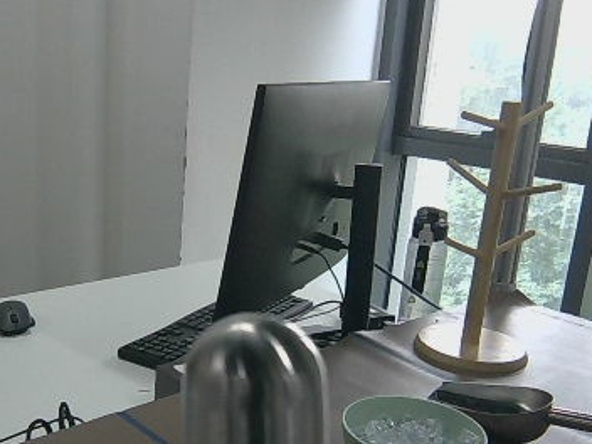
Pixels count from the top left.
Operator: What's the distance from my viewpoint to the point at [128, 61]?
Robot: Approximately 254 cm.
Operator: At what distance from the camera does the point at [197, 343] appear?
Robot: Maybe 12 cm.
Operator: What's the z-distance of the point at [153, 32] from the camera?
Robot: Somewhere near 247 cm.
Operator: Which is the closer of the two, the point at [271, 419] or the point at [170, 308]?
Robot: The closer one is the point at [271, 419].
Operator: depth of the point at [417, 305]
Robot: I'd estimate 139 cm.
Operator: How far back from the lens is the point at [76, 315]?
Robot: I'd say 142 cm.
